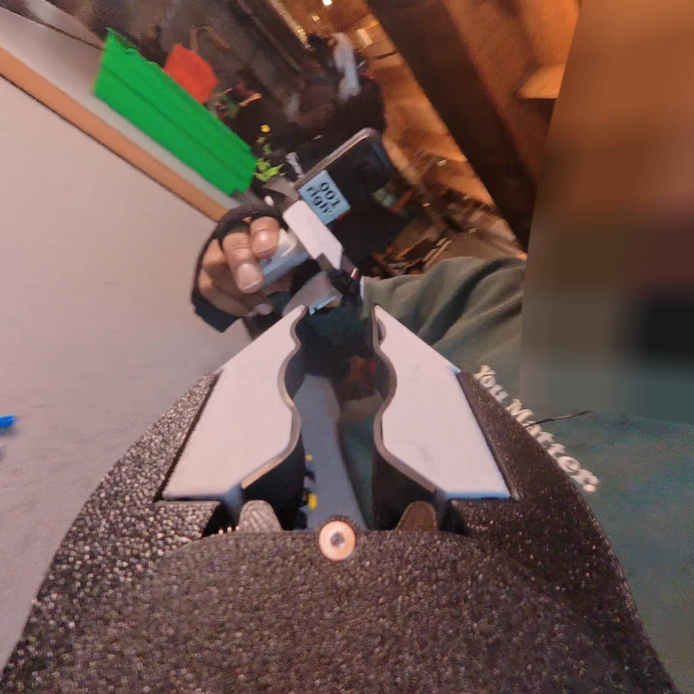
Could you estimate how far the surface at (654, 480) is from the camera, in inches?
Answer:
I'd say 8.2 inches.
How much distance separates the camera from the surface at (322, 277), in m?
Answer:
Close to 0.220 metres.
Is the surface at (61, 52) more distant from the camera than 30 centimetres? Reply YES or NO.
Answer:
YES
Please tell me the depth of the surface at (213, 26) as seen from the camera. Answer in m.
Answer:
Estimated at 4.241 metres.
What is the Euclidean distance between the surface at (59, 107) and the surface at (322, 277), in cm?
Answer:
About 55.6 centimetres apart.
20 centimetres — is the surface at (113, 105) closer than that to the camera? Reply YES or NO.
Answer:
NO
